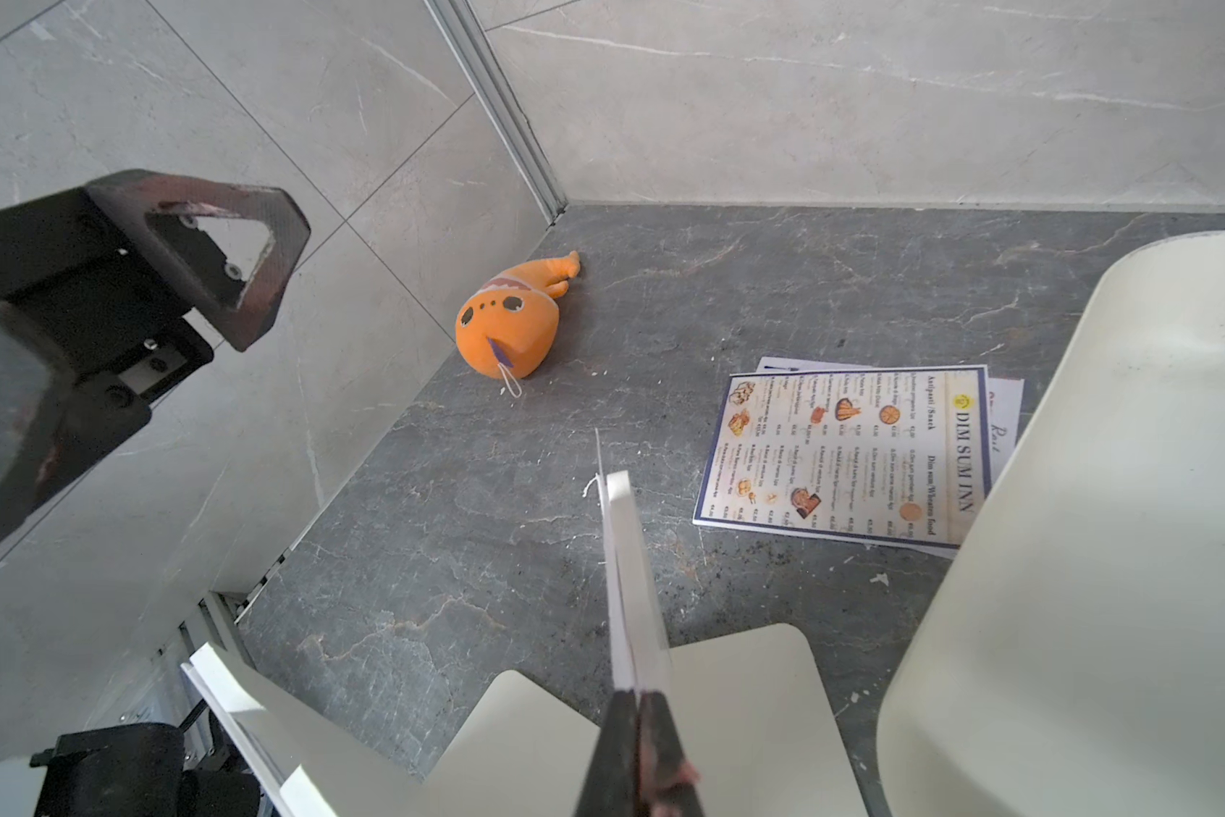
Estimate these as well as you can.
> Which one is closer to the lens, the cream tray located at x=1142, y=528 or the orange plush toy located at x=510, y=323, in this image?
The cream tray.
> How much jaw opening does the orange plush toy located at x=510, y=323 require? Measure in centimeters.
9.3 centimeters.
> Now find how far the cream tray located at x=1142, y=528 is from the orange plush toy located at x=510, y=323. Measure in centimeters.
52.1 centimeters.
